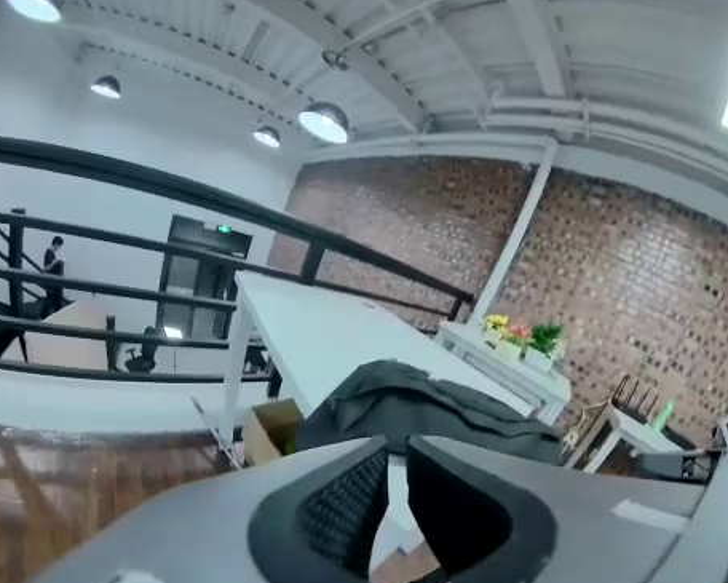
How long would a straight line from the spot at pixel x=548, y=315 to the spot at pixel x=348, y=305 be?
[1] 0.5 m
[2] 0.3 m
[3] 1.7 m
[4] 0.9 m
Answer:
3
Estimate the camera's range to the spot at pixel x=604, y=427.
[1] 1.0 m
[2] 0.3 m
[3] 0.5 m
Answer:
1
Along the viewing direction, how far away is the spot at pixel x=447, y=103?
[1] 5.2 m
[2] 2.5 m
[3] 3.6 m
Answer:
2
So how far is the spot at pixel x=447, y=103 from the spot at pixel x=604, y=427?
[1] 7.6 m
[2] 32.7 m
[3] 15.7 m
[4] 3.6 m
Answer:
4
